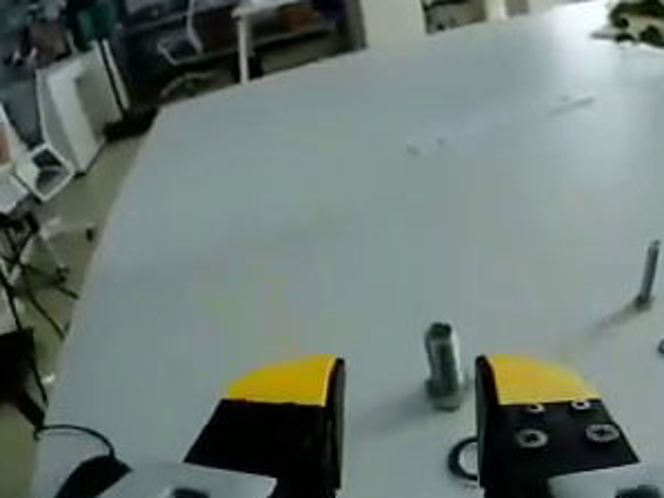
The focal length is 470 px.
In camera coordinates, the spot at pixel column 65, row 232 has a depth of 2504 mm.
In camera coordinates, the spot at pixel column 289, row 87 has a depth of 987 mm.
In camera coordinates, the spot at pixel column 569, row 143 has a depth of 527 mm.
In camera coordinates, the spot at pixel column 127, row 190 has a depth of 744 mm.
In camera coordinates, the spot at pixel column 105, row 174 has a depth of 3119 mm.
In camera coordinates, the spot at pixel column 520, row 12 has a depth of 3050 mm.
